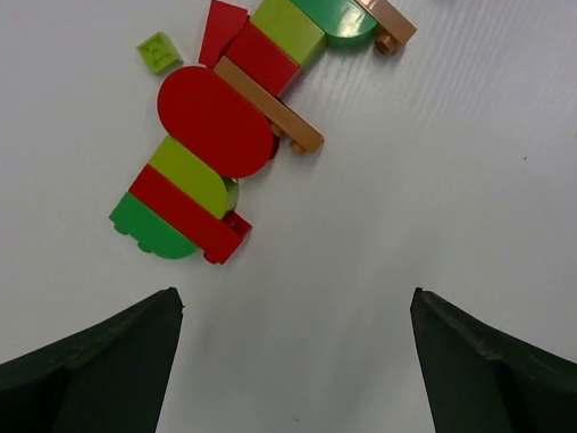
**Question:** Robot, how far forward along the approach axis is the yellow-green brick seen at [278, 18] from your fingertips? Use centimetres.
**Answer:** 13 cm or so.

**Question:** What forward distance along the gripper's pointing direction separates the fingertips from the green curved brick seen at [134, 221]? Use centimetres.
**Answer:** Roughly 8 cm ahead of the tips.

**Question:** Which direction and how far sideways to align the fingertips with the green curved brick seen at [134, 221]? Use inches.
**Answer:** Probably 3 in to the left.

